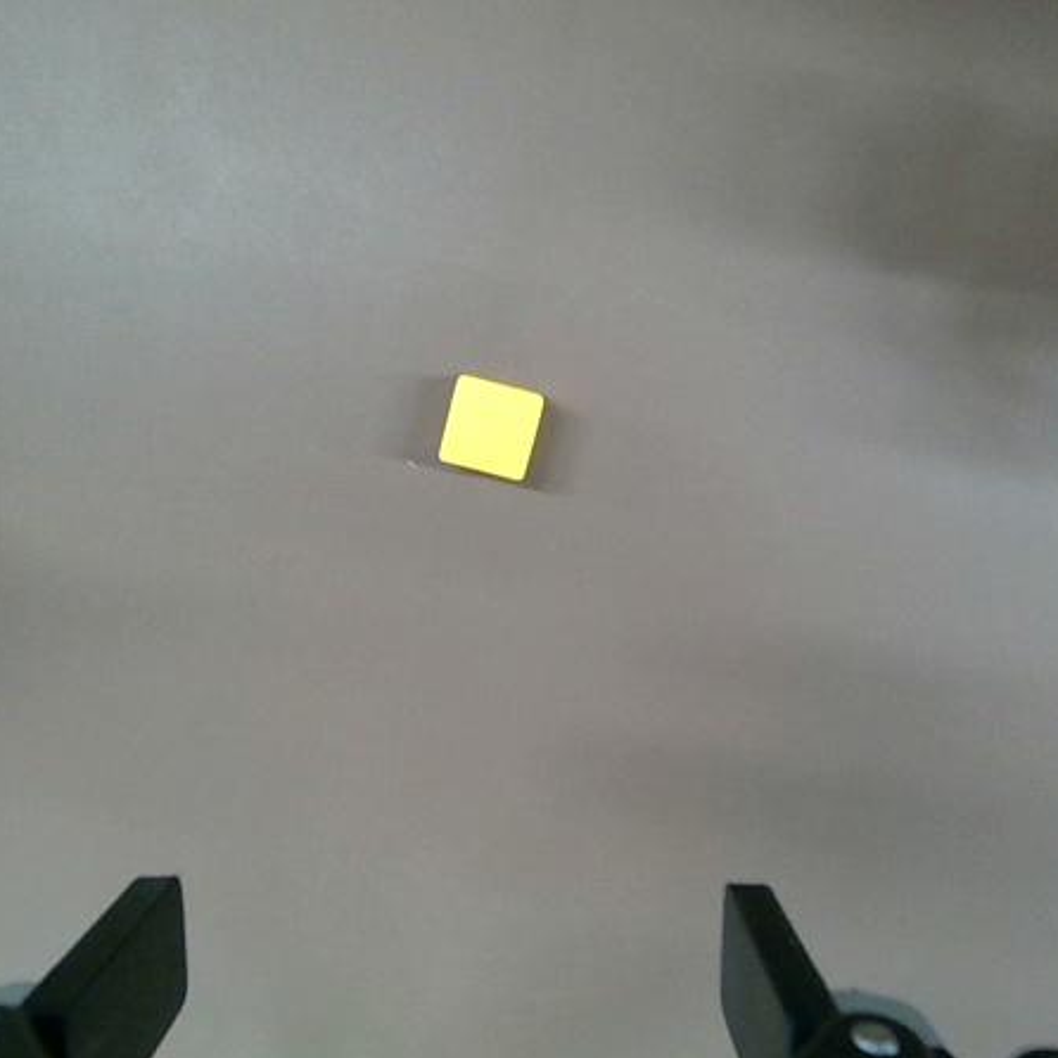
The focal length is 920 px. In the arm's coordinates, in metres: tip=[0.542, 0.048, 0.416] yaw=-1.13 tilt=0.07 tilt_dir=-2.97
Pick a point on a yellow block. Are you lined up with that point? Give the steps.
Yellow block: at (494, 416)
Spot straight below the gripper: (512, 542)
Offset right in the picture ≈ -0.009 m
Offset up in the picture ≈ 0.079 m
Picture right, in the arm's axes = (cos(yaw), sin(yaw)) = (cos(-1.13), sin(-1.13)) = (0.427, -0.904)
Picture up, in the arm's axes = (-sin(yaw), cos(yaw)) = (0.904, 0.427)
Move = offset right × picture right + offset up × picture up = -0.009 × (0.427, -0.904) + 0.079 × (0.904, 0.427) = (0.068, 0.042) m
New position = tip + move = (0.542, 0.048) + (0.068, 0.042) = (0.610, 0.090) m
Length of the move = √(0.068² + 0.042²) = 0.080 m
Lined up (within 0.02 m)? 0.080 ≥ 0.02, so no
